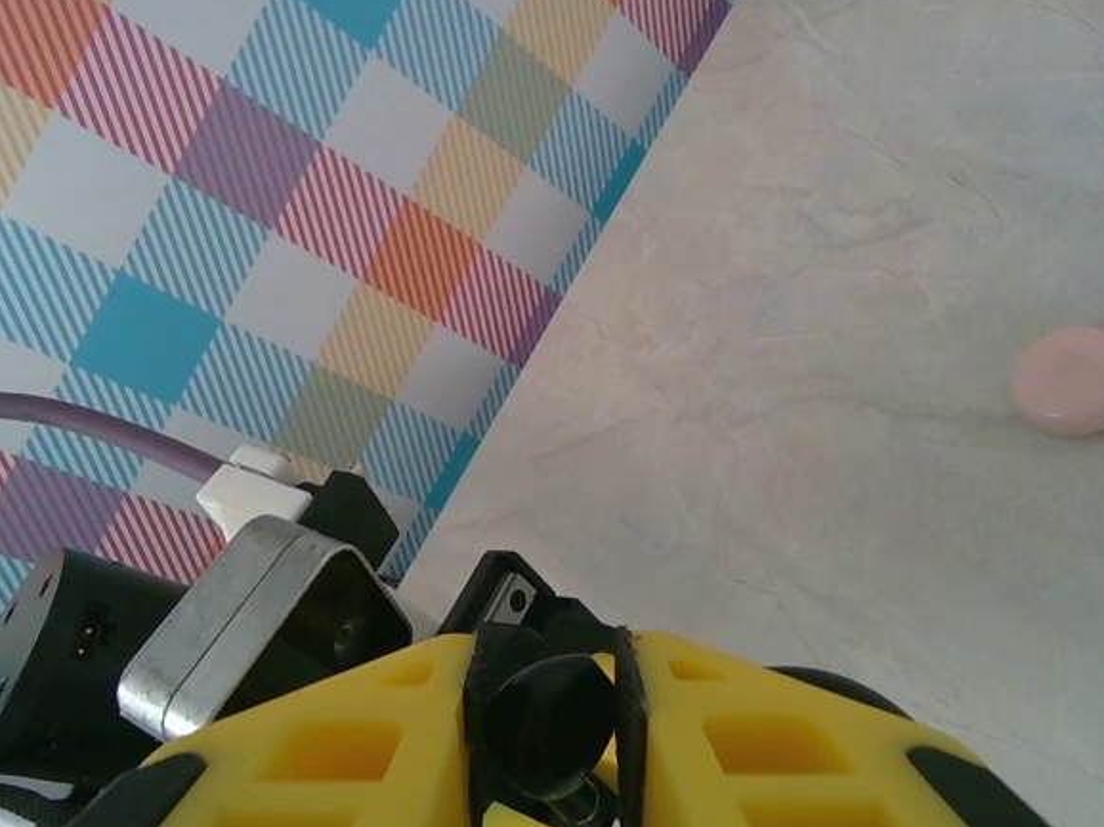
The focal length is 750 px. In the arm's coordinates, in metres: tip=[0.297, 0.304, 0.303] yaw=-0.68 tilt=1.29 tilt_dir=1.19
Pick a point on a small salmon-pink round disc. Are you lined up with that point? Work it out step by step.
Small salmon-pink round disc: at (1078, 382)
Spot straight below the gripper: (551, 671)
Gap right in the image: about 0.048 m
Gap up in the image: about 0.173 m
Image right, in the arm's axes = (cos(yaw), sin(yaw)) = (cos(-0.68), sin(-0.68)) = (0.778, -0.629)
Image up, in the arm's axes = (-sin(yaw), cos(yaw)) = (0.629, 0.778)
Move = gap right * image right + gap up * image up = 0.048 * (0.778, -0.629) + 0.173 * (0.629, 0.778) = (0.146, 0.104) m
Goal = tip + move = (0.297, 0.304) + (0.146, 0.104) = (0.443, 0.408) m
Distance to move = sqrt(0.146^2 + 0.104^2) = 0.179 m
Lined up (within 0.02 m)? 0.179 >= 0.02, so no
